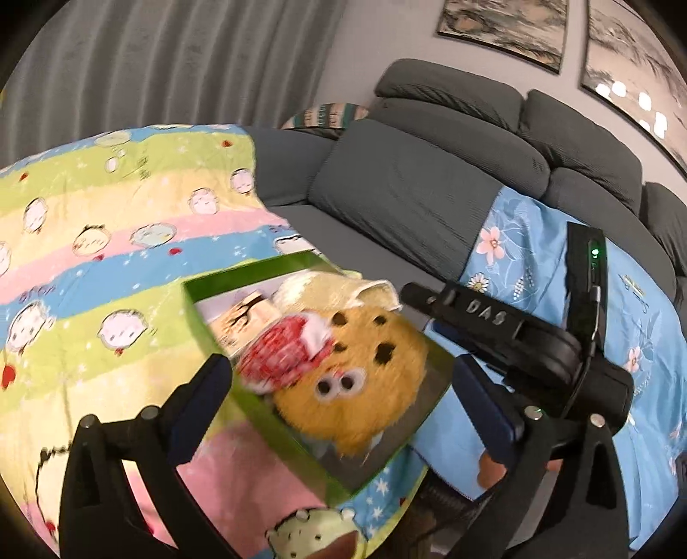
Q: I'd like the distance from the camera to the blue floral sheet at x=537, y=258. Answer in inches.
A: Around 20.8 inches.
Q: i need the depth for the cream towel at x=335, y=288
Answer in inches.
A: Its depth is about 10.5 inches.
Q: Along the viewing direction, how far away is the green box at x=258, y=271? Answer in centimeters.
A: Close to 33.7 centimeters.
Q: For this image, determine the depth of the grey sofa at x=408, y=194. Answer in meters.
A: It's 0.672 meters away.
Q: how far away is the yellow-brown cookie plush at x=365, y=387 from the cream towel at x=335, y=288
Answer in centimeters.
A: It comes to 12.4 centimeters.
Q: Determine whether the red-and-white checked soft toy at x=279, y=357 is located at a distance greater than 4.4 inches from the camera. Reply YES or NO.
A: YES
